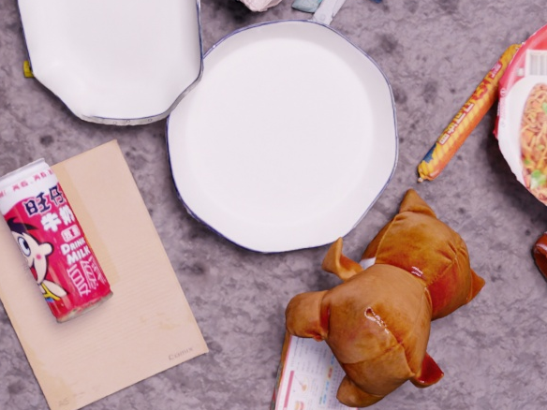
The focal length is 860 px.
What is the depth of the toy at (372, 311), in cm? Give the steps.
Endpoints: (290, 335), (443, 222)
Physical size ≈ 16.5 cm
Size in the image = √((443 - 290)² + (335 - 222)²) = 190 px
Depth = focal length × physical size / size in the image = 860 × 16.5 / 190 = 74.7 cm
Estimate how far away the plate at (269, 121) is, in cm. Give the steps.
Endpoints: (286, 19), (285, 252)
Physical size ≈ 20.6 cm
Size in the image = √((286 - 285)² + (252 - 19)²) = 233 px
Depth = focal length × physical size / size in the image = 860 × 20.6 / 233 = 76.0 cm
